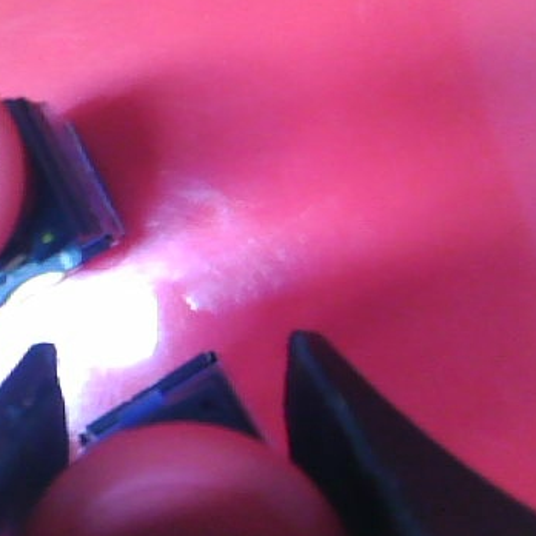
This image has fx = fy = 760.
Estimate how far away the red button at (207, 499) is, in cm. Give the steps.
Actual span ≈ 3.1 cm
Opposite edges: (42, 499), (325, 499)
Span in the image = 325 - 42 = 283 px
Depth = focal length * actual span / span in the image = 760 * 3.1 / 283 = 8.3 cm
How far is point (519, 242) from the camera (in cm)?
17.0
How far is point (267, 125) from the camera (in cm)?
17.9
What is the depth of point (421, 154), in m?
0.17
